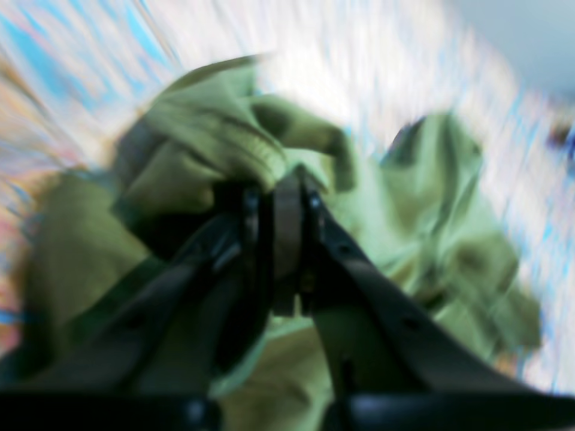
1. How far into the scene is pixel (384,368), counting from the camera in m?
Approx. 0.061 m
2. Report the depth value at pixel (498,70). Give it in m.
Approx. 0.701 m
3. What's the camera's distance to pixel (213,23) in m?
Approx. 0.293 m
